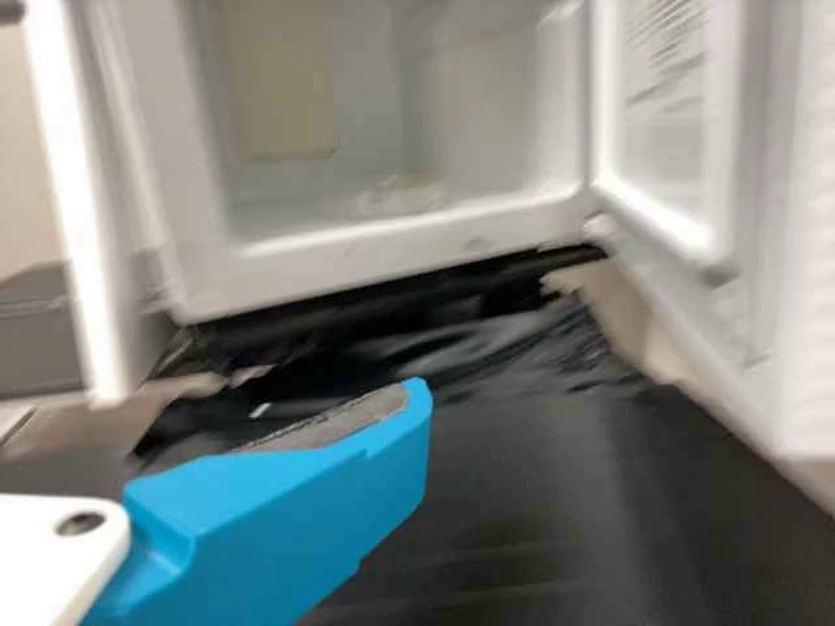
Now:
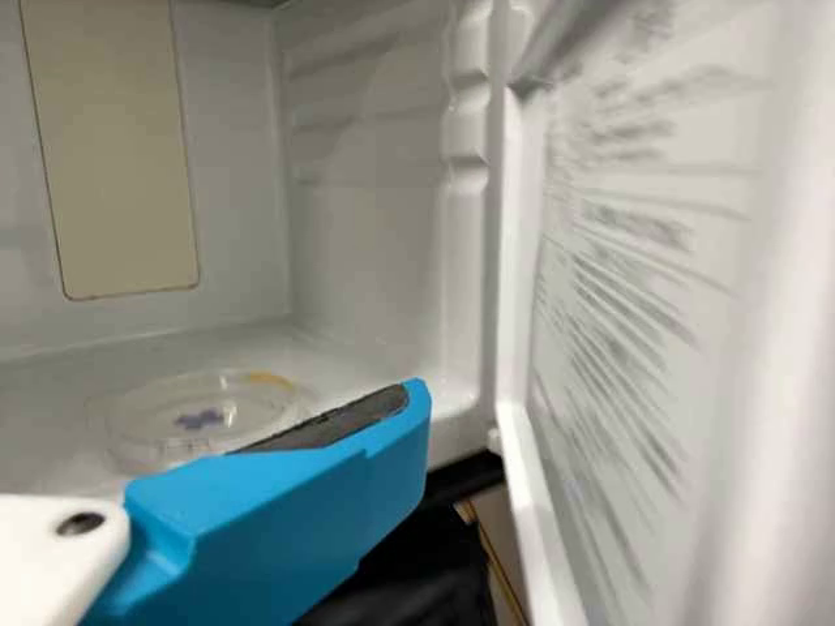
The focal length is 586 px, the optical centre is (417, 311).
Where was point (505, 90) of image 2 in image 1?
out of view
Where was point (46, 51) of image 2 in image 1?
out of view
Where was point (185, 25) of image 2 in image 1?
out of view
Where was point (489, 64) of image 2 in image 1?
out of view
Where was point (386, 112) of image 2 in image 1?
out of view
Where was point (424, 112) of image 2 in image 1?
out of view
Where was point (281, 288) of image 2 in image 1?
[396, 143]
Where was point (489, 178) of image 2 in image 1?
out of view
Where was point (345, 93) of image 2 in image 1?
out of view
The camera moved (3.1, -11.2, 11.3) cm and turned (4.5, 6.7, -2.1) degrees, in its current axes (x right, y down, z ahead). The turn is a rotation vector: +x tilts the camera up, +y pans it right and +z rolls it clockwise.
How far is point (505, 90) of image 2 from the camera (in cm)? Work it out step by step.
Same point in image 1: out of view, so can't triangulate
Estimated depth ~ 29.3 cm
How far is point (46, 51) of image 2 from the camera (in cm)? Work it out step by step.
Same point in image 1: out of view, so can't triangulate
Estimated depth ~ 39.0 cm
